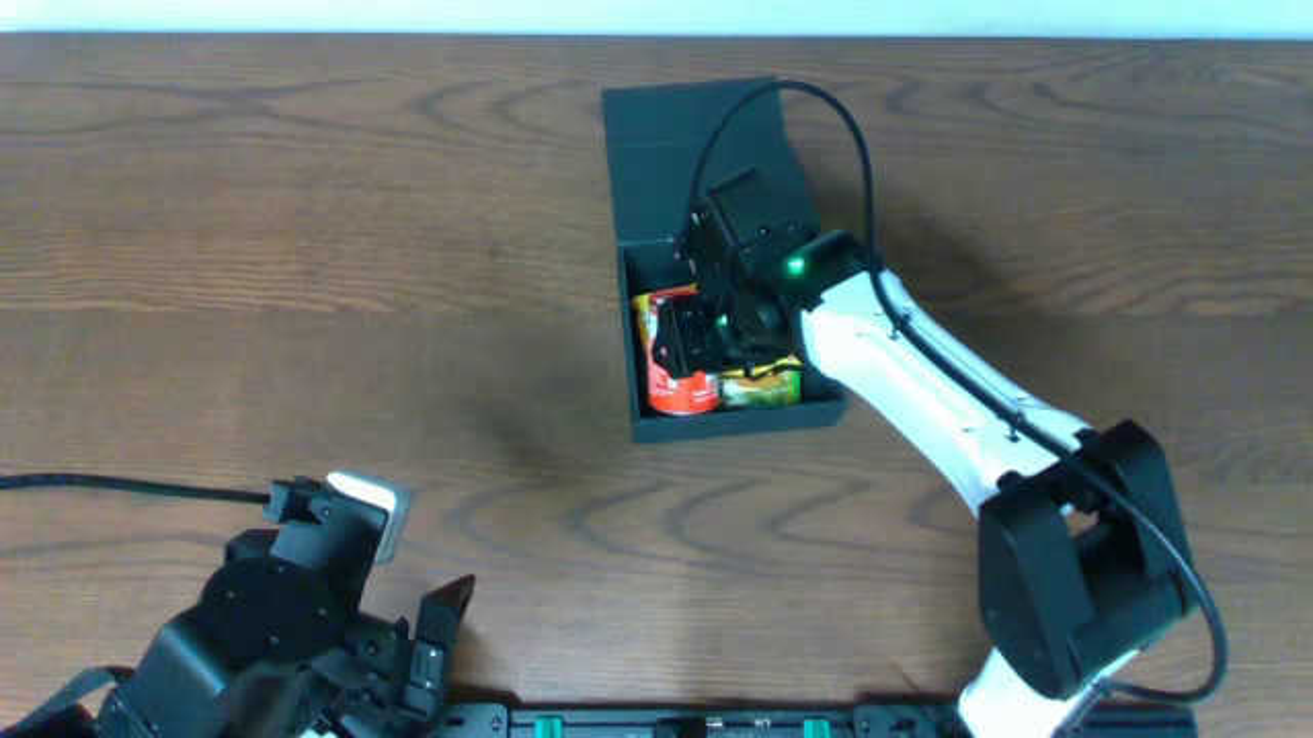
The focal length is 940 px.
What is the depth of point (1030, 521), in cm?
43.8
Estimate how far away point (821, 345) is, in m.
0.579
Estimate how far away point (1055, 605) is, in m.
0.447
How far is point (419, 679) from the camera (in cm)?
51.2
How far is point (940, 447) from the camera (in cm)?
51.2
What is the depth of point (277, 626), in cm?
37.9
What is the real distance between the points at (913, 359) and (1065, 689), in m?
0.185
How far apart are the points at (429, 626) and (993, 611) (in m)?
0.302
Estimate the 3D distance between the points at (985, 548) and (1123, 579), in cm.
7.3
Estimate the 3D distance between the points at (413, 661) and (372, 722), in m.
0.038
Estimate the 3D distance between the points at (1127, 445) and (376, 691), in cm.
40.2
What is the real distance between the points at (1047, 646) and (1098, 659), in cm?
3.0
